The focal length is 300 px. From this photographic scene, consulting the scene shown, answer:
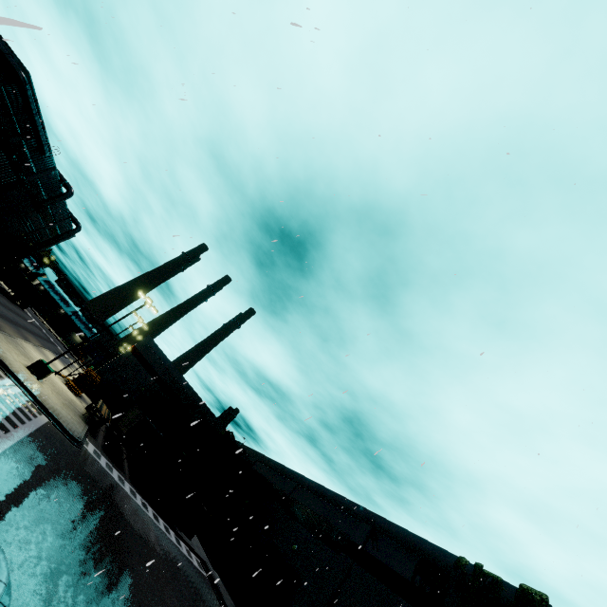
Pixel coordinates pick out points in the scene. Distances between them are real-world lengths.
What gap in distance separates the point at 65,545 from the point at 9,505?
8.07 feet

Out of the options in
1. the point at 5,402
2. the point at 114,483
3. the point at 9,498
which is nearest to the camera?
the point at 9,498

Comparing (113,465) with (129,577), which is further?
(113,465)

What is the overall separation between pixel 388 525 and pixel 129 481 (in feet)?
71.0

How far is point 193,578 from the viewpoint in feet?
67.7

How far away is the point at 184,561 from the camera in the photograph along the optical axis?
21875mm

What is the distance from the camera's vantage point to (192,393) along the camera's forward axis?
48500 mm

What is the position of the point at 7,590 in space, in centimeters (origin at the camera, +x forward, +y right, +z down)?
(669, -653, 633)

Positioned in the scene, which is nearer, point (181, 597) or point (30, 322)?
point (181, 597)

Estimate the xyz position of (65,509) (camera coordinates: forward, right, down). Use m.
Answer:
(12.13, -9.50, 8.25)

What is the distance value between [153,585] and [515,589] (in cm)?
1751

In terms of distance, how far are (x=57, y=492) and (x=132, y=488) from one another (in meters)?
14.9

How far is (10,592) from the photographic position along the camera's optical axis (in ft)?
22.1

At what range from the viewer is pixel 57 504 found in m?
11.9

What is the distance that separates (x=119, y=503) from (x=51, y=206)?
5136 cm

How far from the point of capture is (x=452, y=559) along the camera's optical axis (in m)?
17.7

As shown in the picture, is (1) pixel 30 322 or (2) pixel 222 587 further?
(1) pixel 30 322

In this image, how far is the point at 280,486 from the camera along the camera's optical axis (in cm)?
3334

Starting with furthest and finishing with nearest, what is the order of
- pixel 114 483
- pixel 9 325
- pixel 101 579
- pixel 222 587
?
pixel 9 325
pixel 222 587
pixel 114 483
pixel 101 579

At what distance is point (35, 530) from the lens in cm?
938

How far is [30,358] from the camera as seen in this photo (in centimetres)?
2756

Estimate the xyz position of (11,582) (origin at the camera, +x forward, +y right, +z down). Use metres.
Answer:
(7.08, -6.81, 6.52)

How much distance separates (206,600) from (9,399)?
17042mm
